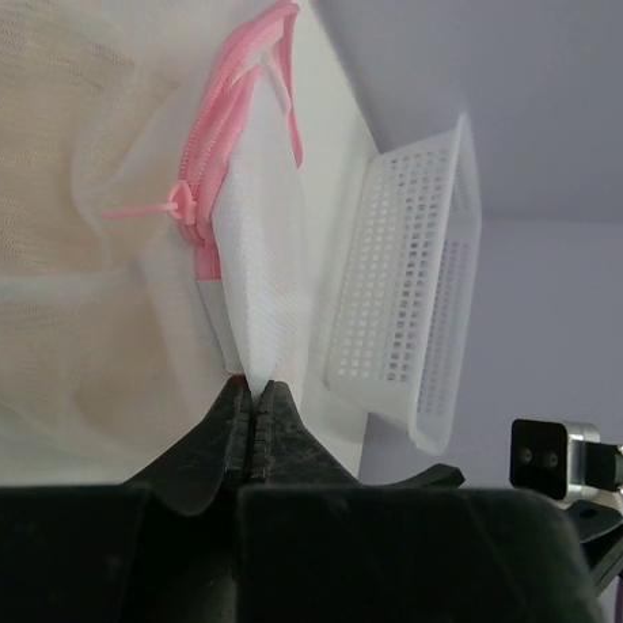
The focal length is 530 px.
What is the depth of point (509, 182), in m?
0.671
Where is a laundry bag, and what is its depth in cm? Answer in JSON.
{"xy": [78, 238], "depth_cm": 23.5}
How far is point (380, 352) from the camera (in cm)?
52.0
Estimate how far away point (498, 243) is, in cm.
76.0
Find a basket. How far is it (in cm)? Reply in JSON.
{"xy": [401, 333], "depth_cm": 51.3}
